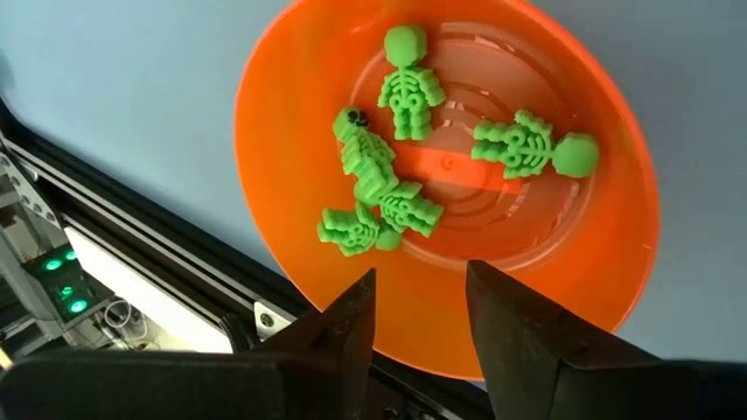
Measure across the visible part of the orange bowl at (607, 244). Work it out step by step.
Real size ≈ 11.2 cm
Edge pixels: (243, 190), (657, 190)
Size in the image = 657 - 243 = 414 px
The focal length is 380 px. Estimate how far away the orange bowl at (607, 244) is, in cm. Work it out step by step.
Depth = focal length * real size / size in the image = 380 * 11.2 / 414 = 10.3 cm
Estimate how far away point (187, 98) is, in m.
0.191
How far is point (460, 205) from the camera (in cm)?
13.9
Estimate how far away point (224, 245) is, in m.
0.242
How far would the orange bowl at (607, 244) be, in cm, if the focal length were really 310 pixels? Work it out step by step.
Depth = focal length * real size / size in the image = 310 * 11.2 / 414 = 8.4 cm
